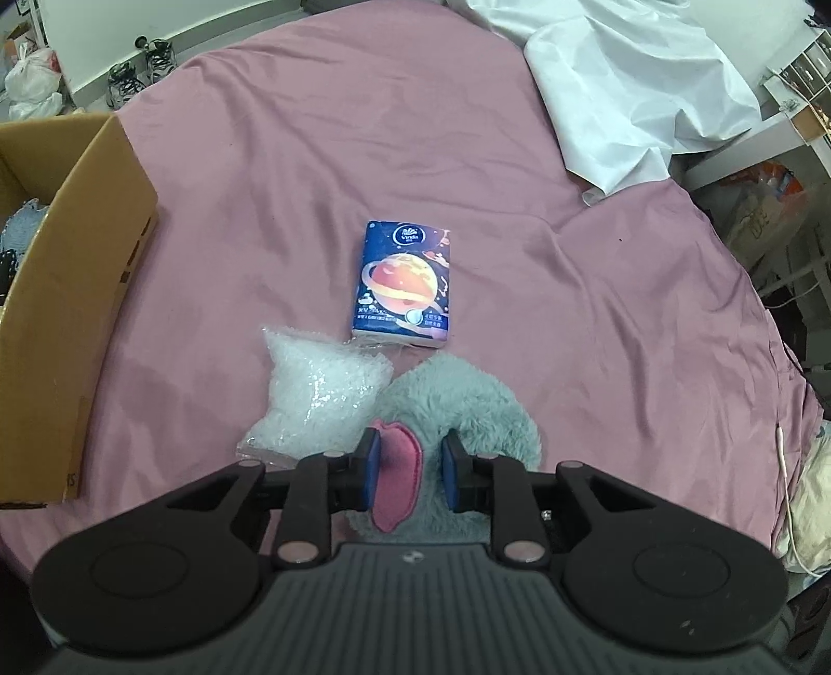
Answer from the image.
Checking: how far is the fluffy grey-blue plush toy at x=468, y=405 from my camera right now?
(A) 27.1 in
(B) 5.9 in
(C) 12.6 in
B
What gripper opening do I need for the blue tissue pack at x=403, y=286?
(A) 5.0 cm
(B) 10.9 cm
A
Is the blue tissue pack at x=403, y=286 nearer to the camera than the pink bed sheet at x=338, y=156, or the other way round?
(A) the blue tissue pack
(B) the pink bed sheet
A
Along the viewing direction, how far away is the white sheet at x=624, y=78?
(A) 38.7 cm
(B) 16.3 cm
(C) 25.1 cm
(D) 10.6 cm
A
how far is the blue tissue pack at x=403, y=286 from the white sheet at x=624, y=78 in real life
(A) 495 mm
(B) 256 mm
A
